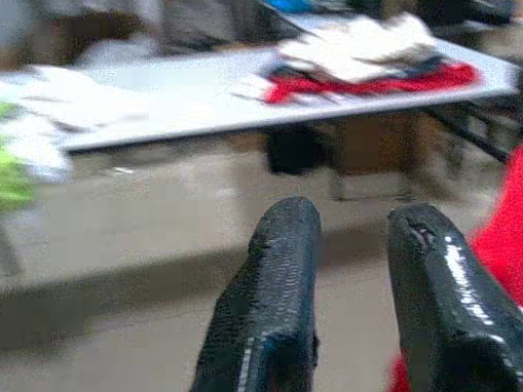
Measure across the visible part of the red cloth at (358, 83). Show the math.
True size ≈ 49.4 cm
Edges: (270, 90), (477, 75)
Size in pixels = √((477 − 270)² + (90 − 75)²) = 208 px
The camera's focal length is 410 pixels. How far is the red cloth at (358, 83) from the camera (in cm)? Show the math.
Distance = focal length × true size ÷ size in pixels = 410 × 49.4 ÷ 208 = 97.4 cm
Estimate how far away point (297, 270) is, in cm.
6.8
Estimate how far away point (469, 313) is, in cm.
6.0
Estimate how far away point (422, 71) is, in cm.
96.9
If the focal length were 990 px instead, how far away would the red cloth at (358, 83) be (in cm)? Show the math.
Distance = focal length × true size ÷ size in pixels = 990 × 49.4 ÷ 208 = 235.1 cm
